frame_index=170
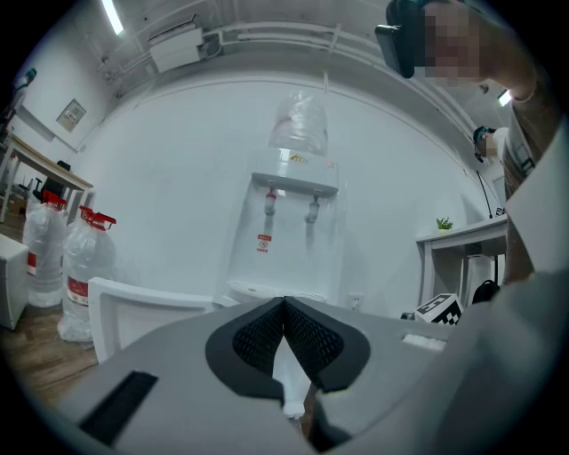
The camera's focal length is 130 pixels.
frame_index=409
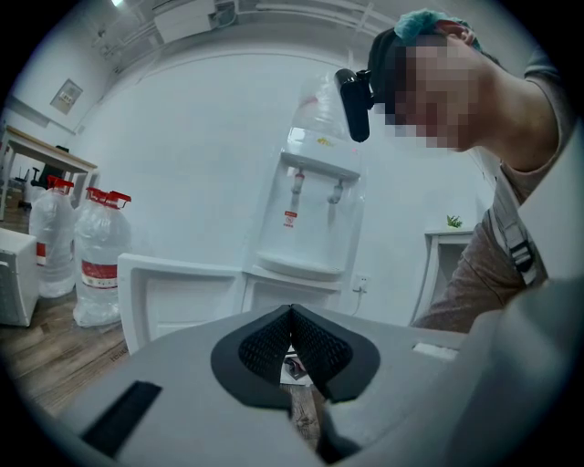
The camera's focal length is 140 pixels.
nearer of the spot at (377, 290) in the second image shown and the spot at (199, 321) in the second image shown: the spot at (199, 321) in the second image shown
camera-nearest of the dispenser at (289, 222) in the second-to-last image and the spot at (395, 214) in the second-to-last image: the dispenser at (289, 222) in the second-to-last image
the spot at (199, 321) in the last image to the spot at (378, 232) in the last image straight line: 86.5 cm
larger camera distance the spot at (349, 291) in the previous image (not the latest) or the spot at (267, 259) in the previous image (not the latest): the spot at (349, 291) in the previous image (not the latest)
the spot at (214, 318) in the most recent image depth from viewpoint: 32.6 cm
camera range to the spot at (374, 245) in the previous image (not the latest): 62.8 cm
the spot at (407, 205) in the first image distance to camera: 70.4 cm
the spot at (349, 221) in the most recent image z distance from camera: 38.1 cm
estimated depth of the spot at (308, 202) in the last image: 39.1 cm
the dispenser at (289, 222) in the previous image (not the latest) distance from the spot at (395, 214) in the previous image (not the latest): 74.1 cm
